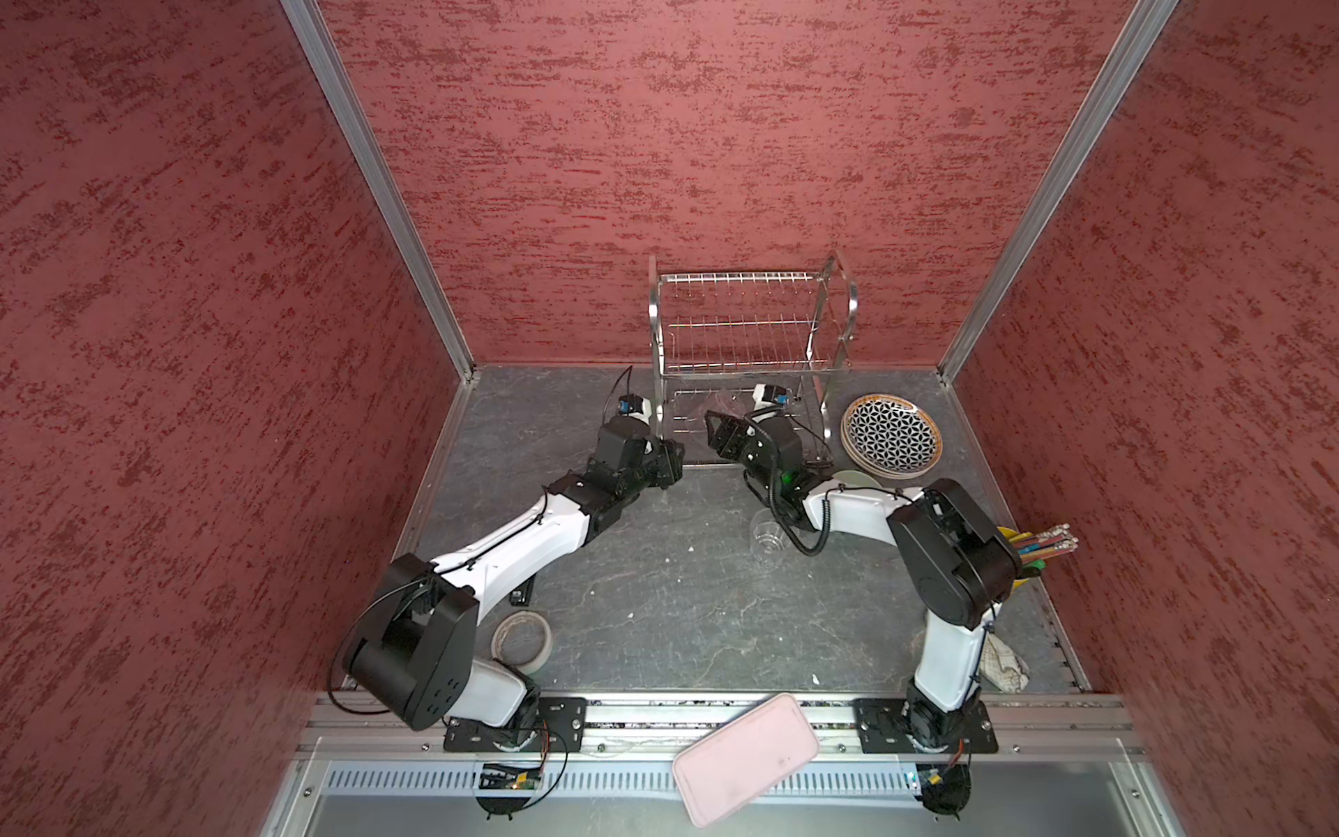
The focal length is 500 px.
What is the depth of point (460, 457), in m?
1.076
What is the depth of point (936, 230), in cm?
98.5
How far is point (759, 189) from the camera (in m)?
0.918
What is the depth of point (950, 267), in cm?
105.4
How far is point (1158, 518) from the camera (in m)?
0.719
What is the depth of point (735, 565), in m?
0.922
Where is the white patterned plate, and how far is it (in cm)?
(877, 430), 109.0 cm
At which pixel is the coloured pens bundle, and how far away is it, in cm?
(1061, 533), 77.3 cm
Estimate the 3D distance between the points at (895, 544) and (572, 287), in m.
0.822
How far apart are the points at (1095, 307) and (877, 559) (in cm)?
55.6
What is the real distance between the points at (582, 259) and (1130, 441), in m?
0.991
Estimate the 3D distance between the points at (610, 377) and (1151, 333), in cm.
98.5
